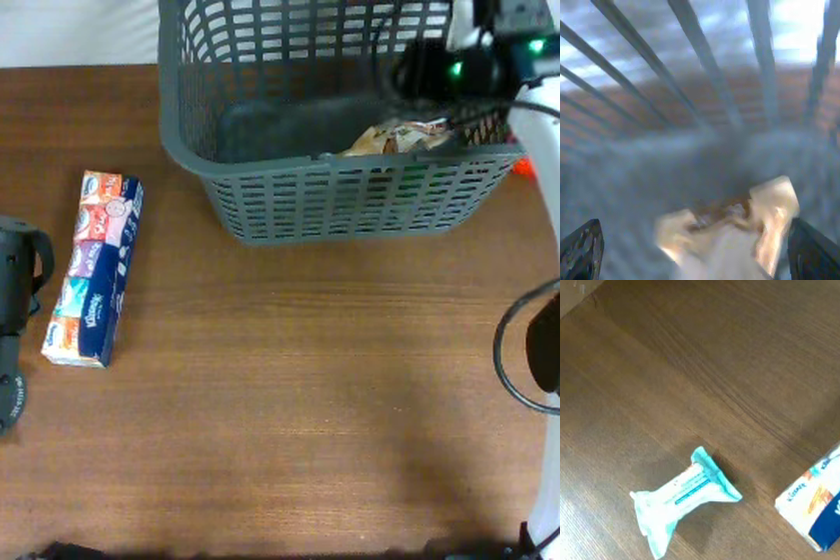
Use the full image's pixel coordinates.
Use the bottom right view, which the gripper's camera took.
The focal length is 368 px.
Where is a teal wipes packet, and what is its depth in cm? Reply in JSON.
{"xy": [685, 498], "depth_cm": 43.1}
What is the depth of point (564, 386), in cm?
57.8
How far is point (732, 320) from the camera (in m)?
0.596
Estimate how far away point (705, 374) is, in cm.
55.8
